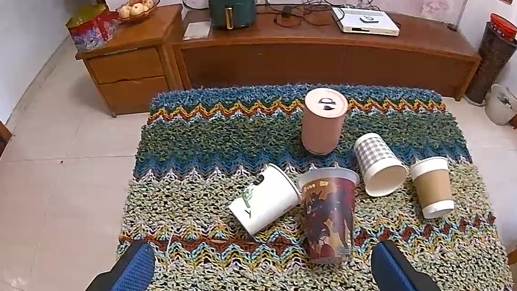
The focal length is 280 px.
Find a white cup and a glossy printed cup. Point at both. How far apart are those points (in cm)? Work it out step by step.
White cup: pixel (272, 194), depth ≈ 36.9 cm
Glossy printed cup: pixel (328, 190), depth ≈ 35.2 cm
Difference across the image ≈ 7.1 cm
Depth difference = 36.9 − 35.2 = 1.7 cm
Straight-line distance = √(difference across the image² + depth difference²) = √(7.1² + 1.7²) = 7.3 cm
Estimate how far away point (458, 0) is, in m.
1.262
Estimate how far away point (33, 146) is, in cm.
140.0
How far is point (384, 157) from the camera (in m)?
0.388
